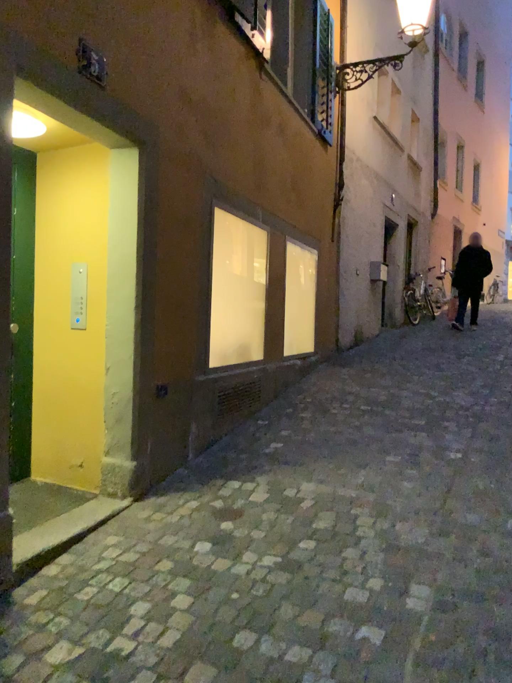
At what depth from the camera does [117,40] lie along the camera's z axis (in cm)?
283

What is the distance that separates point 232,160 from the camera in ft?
13.9

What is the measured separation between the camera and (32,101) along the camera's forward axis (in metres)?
2.42

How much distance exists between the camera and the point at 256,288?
4.89 metres

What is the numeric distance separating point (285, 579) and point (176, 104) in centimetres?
269

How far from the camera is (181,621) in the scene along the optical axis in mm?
1986

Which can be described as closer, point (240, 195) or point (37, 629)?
point (37, 629)

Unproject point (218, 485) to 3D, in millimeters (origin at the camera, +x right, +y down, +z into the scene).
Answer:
(-209, 872, 3256)

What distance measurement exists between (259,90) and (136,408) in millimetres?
2974

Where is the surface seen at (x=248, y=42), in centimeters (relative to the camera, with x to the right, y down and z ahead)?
(-6, -234, 455)

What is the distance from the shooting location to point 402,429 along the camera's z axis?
4125mm

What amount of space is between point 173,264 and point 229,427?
1487 mm

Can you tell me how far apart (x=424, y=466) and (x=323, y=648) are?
1778 millimetres

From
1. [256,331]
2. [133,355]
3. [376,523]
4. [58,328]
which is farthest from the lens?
[256,331]

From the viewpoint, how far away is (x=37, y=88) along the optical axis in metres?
2.38

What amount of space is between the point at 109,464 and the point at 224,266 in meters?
1.69

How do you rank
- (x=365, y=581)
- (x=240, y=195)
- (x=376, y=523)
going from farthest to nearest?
(x=240, y=195) → (x=376, y=523) → (x=365, y=581)

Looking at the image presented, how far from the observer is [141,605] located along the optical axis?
2.09m

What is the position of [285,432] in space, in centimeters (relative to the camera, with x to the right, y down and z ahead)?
(22, 72, 418)

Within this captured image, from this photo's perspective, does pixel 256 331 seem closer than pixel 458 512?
No

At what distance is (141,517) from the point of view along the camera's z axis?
2.88 metres

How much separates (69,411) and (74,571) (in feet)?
4.16

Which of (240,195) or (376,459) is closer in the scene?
(376,459)
